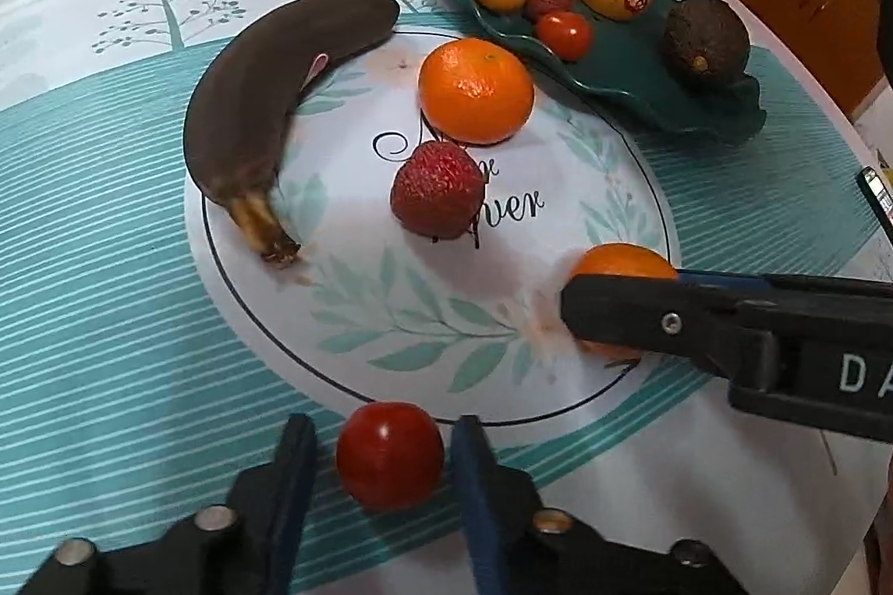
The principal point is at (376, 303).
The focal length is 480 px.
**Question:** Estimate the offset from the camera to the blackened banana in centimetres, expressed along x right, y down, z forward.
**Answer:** [-4.5, -6.2, 14.4]

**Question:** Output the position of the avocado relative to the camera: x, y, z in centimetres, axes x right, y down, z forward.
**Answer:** [19.5, -15.7, 20.1]

